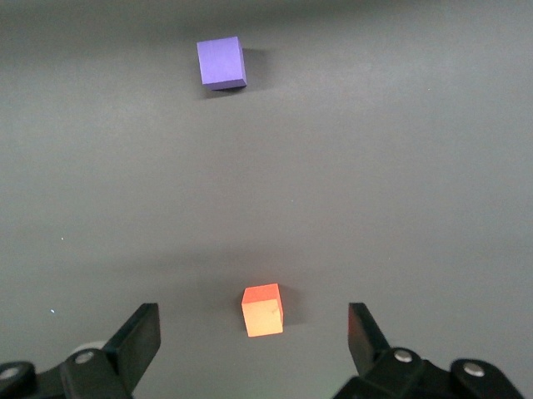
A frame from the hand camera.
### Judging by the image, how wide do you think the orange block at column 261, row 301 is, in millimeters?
64 millimeters

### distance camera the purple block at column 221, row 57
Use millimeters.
472 millimeters

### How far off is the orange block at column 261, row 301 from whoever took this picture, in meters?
0.535 meters

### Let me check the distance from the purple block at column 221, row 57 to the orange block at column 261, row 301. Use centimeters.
38.8 centimeters

